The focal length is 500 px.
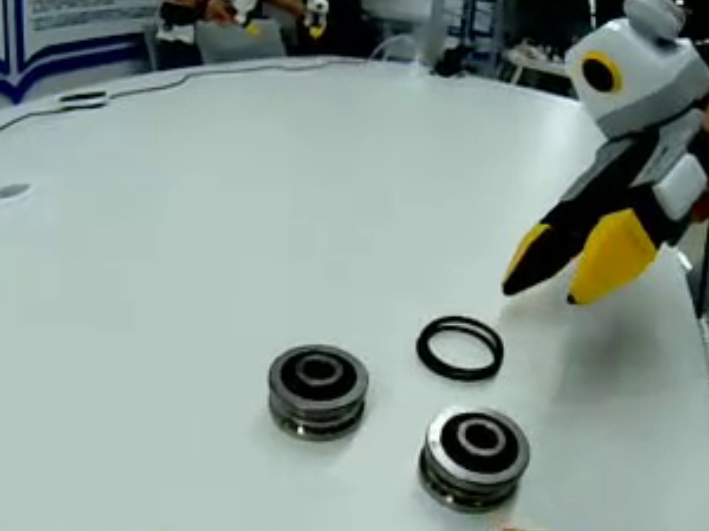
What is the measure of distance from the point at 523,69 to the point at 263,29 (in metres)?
3.151

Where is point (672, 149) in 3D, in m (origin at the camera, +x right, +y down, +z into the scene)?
(0.159, -0.061, 0.211)

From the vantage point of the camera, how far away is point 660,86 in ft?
0.734

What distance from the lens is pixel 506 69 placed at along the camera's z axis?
3812mm

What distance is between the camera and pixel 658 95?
0.748ft

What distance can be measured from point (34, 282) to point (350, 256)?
0.698 ft

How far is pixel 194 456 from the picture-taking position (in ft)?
0.584

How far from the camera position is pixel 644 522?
0.161 m

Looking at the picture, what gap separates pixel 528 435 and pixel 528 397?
1.03 inches

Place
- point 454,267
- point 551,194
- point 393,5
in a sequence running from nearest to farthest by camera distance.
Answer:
point 454,267
point 551,194
point 393,5

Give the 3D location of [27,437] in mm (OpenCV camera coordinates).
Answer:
(-138, 70, 170)

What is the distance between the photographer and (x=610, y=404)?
22.6 centimetres

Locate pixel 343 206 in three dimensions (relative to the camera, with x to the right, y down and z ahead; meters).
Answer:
(-0.009, -0.049, 0.415)

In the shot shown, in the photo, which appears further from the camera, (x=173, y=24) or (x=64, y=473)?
(x=173, y=24)

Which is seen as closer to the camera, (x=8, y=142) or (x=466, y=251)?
(x=466, y=251)

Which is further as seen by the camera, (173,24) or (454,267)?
(173,24)

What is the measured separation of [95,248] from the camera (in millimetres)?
320

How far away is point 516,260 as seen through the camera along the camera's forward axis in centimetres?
28.0

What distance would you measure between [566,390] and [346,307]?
128 millimetres

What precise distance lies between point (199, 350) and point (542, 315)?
0.661 ft

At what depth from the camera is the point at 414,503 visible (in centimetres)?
17.0

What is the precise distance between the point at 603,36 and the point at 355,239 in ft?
0.715

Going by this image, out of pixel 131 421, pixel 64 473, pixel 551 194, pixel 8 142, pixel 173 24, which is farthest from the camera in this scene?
pixel 173 24
